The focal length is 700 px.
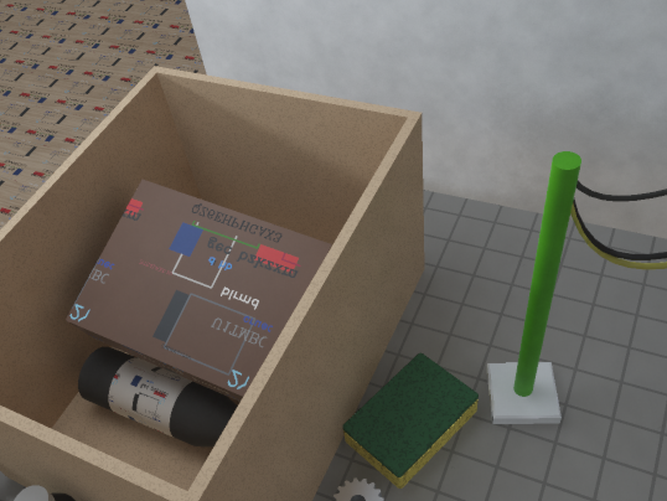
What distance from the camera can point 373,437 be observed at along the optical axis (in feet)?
2.11

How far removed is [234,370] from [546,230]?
0.930 feet

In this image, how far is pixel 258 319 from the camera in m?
0.62

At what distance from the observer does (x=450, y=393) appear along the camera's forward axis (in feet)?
2.18

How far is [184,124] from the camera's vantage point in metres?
0.79

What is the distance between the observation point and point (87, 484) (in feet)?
1.68

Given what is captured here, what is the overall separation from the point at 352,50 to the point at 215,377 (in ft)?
1.59

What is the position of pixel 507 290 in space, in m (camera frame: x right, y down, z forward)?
(0.190, 0.044, 0.777)

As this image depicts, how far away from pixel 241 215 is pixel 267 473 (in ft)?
0.83

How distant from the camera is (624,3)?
73.0 centimetres

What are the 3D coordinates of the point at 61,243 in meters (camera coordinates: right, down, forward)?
(-0.265, -0.007, 0.670)

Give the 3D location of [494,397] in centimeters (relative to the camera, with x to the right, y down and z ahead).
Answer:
(15.4, 14.1, 67.6)

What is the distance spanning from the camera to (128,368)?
687mm

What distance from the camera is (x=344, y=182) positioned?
74.6 cm

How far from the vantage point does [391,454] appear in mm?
631
